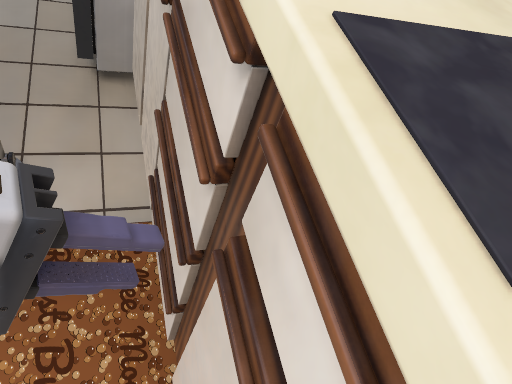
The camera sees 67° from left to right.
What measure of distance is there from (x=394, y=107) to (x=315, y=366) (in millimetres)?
160

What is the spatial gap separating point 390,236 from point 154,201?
76.1 centimetres

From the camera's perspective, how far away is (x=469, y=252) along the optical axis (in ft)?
0.412

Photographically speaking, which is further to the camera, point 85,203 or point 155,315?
point 85,203

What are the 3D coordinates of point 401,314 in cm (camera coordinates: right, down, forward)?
(5.0, 4.2, 13.1)

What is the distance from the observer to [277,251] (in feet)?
0.911

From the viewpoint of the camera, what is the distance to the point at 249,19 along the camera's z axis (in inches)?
9.78

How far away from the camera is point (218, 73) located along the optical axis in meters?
0.393

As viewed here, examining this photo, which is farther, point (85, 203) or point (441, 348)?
point (85, 203)

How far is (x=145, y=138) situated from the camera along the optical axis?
1071 millimetres

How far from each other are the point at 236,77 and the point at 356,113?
207 mm

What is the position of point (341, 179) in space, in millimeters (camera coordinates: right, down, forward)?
(36, -5, 161)

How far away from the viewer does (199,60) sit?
0.464 m

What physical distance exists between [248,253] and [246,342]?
7.8 cm

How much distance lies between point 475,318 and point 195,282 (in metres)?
0.555

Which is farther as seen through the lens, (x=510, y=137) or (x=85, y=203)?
(x=85, y=203)

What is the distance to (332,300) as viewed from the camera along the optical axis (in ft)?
0.607

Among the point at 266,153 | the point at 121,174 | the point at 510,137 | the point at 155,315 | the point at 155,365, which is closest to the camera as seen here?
the point at 510,137

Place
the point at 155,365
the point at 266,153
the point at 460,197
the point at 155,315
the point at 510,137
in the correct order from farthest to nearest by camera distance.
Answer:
the point at 155,315 > the point at 155,365 > the point at 266,153 > the point at 510,137 > the point at 460,197

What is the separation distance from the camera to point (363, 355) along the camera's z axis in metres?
0.172

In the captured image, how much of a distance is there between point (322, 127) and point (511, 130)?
0.288 ft

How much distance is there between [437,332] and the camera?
0.117m

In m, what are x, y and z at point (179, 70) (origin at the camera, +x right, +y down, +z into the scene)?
(-0.102, -0.162, 0.511)
